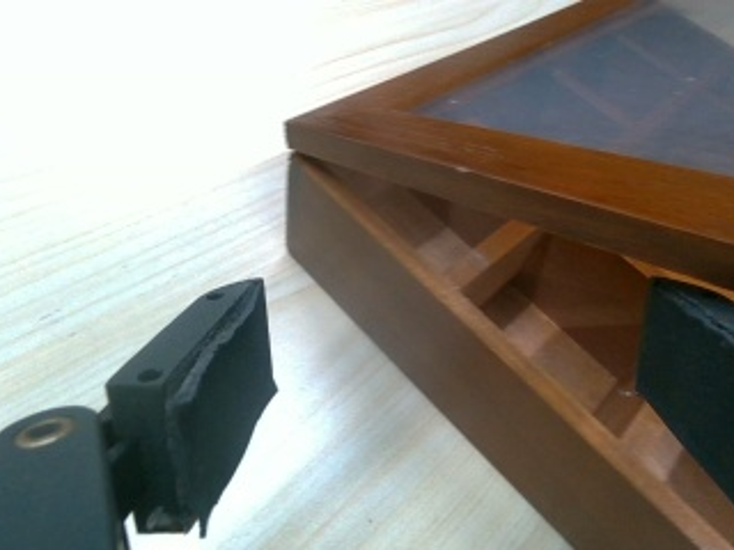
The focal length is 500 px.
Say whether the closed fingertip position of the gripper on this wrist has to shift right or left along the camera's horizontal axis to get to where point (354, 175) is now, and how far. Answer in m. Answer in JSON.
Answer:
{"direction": "left", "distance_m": 0.023}

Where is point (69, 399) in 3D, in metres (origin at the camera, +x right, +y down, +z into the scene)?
(-0.092, 0.039, 0.162)

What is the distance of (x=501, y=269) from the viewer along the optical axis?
0.19 m

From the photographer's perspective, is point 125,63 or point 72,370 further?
point 125,63

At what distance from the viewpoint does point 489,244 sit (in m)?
0.18

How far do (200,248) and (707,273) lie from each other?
17.0 centimetres

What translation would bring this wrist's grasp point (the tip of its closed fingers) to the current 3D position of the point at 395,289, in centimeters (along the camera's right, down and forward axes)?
(-0.9, -0.3, 5.1)

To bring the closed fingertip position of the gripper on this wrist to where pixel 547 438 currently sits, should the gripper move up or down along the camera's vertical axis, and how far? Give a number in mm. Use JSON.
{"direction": "down", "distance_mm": 38}

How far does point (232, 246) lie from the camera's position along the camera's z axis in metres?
0.20

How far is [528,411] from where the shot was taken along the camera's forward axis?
0.439 ft

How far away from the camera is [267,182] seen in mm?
223

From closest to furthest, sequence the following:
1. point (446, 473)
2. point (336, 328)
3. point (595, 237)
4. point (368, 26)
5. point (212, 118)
1. point (595, 237)
2. point (446, 473)
3. point (336, 328)
4. point (212, 118)
5. point (368, 26)

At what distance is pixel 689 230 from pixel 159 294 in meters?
0.17

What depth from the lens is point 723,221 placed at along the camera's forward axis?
85mm

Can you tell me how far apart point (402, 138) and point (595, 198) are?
68mm

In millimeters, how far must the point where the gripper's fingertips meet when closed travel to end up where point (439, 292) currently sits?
33

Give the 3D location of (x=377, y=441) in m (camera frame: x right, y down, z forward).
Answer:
(0.004, 0.056, 0.166)

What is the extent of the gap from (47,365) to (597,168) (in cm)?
17.3

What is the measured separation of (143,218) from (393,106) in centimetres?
10.7

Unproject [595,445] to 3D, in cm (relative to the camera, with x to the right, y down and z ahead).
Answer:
(5.5, 4.1, 11.5)

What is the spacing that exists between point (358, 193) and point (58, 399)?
11.5cm

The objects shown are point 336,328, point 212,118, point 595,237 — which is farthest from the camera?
point 212,118

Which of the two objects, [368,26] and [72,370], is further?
[368,26]

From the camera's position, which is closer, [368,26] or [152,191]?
[152,191]

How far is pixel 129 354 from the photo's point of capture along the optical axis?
0.563 ft

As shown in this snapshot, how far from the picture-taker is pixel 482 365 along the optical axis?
0.14m

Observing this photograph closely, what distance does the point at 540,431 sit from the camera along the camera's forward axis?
134mm
